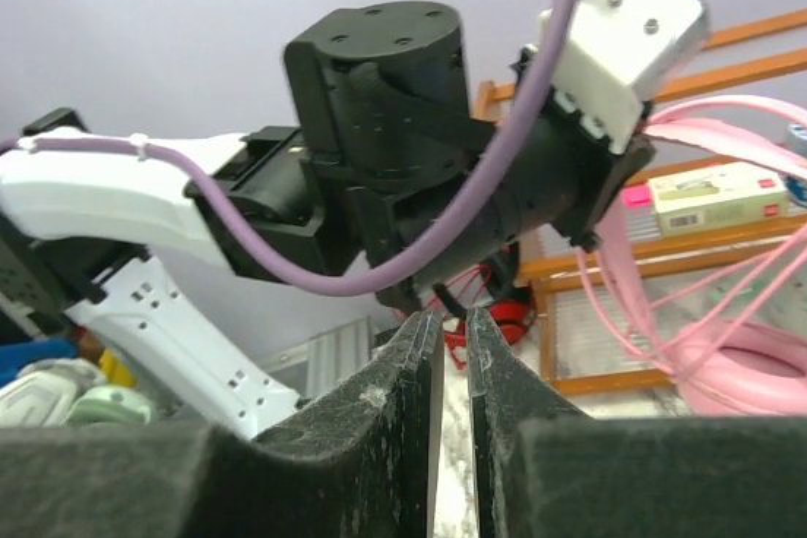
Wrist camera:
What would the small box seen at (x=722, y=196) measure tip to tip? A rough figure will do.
11 centimetres
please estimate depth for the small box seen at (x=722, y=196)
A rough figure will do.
52 centimetres
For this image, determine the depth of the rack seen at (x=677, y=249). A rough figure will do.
53 centimetres
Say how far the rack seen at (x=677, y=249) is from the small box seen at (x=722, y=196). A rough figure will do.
6 centimetres
